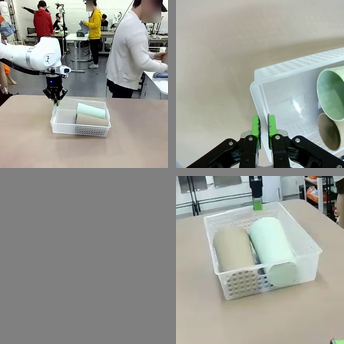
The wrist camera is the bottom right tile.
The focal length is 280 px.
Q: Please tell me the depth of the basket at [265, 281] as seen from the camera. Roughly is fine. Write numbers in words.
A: Fifty-five centimetres
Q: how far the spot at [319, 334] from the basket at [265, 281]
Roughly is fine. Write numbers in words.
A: Sixteen centimetres
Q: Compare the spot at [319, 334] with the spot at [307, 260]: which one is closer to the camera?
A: The spot at [319, 334]
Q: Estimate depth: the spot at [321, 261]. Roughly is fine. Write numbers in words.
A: Sixty-five centimetres
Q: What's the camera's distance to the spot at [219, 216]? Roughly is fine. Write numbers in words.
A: Seventy-three centimetres
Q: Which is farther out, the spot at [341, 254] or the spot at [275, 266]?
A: The spot at [341, 254]
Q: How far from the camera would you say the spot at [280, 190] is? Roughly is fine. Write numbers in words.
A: Four hundred twenty centimetres
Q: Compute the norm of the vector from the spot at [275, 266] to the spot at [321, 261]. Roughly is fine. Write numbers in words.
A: Seventeen centimetres
